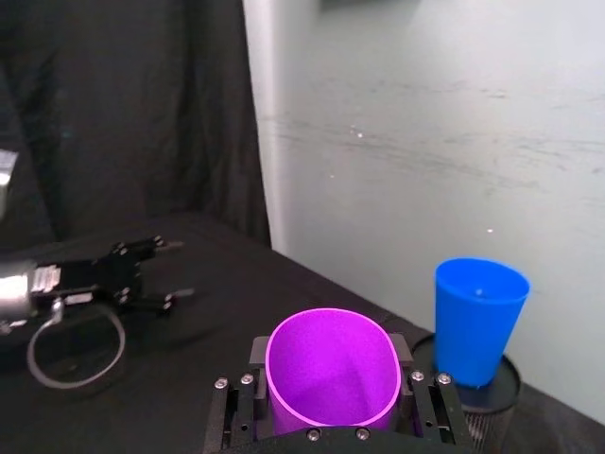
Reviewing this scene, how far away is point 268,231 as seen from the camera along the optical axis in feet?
3.602

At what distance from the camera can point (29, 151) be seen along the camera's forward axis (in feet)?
2.421

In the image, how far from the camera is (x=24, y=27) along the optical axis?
67.8cm

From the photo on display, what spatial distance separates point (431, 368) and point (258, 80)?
90.1cm

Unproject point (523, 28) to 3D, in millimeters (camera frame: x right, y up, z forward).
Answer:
(337, 303, 561)

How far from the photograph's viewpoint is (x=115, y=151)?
0.820 meters

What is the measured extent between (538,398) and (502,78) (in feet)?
1.585

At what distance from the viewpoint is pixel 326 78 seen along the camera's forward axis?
2.880 ft

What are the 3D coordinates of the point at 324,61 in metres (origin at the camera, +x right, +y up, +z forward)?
(0.054, 0.389, 0.866)

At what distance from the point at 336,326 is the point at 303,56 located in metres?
0.879

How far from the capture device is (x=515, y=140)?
0.612 m

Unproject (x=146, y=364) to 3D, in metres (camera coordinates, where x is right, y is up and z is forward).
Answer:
(-0.181, -0.161, 0.434)

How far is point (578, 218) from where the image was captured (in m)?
0.576

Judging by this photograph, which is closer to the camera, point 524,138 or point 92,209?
point 524,138

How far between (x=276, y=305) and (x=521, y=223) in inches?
17.54

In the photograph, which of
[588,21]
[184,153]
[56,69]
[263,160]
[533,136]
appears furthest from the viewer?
[263,160]

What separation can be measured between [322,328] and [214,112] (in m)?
0.888

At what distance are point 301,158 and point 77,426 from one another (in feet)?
2.613

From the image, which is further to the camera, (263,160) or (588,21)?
(263,160)

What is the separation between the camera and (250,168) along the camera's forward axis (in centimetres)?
104.2

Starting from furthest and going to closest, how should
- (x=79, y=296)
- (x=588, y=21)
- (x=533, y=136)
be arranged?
(x=533, y=136)
(x=588, y=21)
(x=79, y=296)

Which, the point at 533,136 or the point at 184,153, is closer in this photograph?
the point at 533,136

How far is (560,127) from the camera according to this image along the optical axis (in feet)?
1.840
